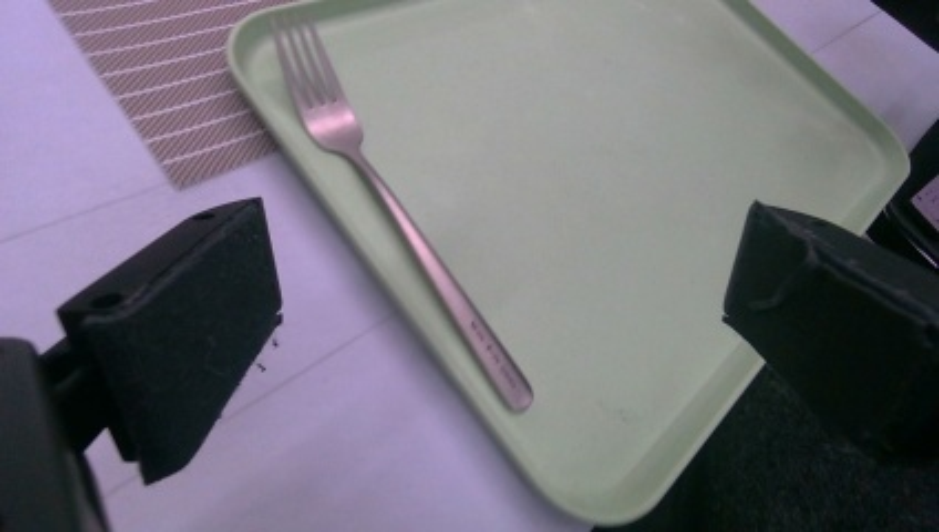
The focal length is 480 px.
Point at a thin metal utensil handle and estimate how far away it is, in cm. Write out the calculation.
Position in the image: (510, 382)
Edge pixels: (348, 152), (526, 406)
Size in the image = sqrt((526 - 348)^2 + (406 - 152)^2) = 310 px
Physical size ≈ 13.1 cm
Depth = focal length * physical size / size in the image = 480 * 13.1 / 310 = 20.3 cm
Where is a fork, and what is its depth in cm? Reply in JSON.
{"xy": [324, 109], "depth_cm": 22.0}
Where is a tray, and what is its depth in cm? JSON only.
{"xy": [585, 127], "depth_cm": 26.7}
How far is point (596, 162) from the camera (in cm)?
25.7
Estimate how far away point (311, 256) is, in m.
0.190
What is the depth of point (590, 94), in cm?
28.2
